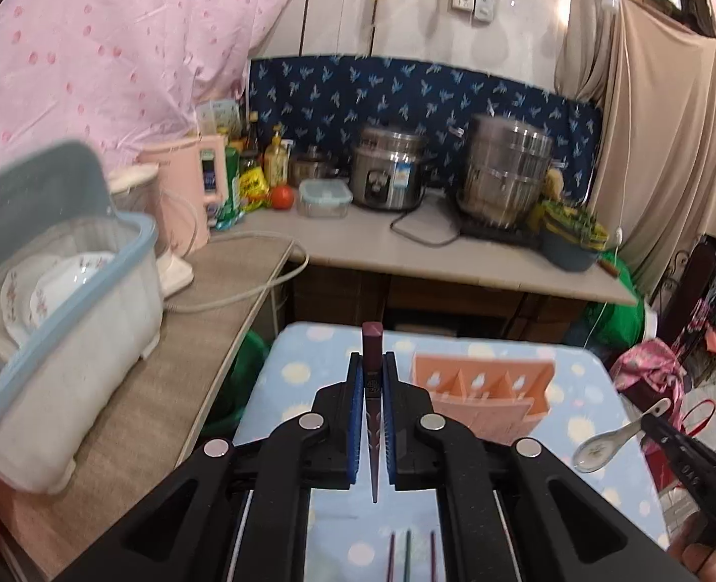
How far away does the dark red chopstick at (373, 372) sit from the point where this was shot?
0.119 meters
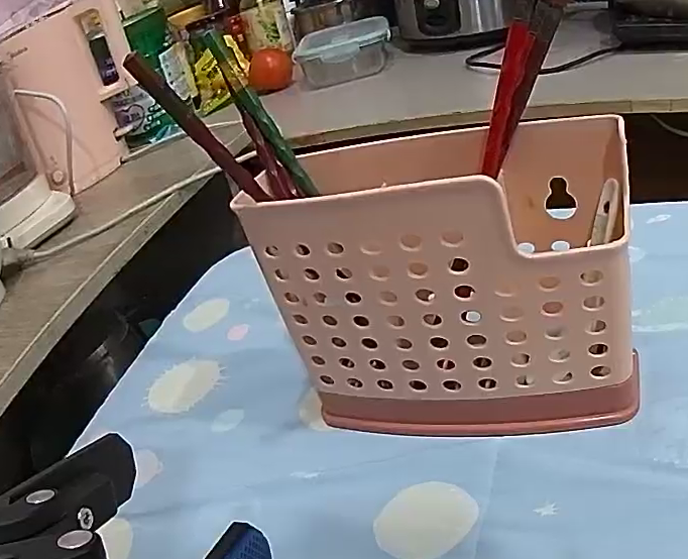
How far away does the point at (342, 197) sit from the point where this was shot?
0.270 meters
